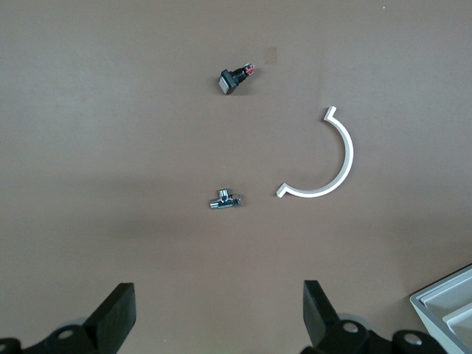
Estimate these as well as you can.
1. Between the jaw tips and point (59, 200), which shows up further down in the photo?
The jaw tips
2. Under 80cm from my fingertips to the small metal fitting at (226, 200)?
Yes
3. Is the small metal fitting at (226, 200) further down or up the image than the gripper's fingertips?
Up
